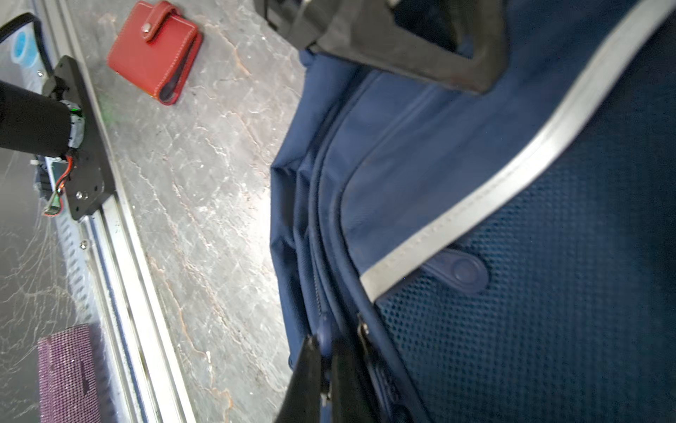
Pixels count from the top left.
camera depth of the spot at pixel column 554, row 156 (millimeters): 75
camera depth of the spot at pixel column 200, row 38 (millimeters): 232
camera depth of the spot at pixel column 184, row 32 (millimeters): 224
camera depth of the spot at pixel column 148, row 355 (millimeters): 234
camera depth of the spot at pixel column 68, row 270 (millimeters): 289
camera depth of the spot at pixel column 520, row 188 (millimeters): 78
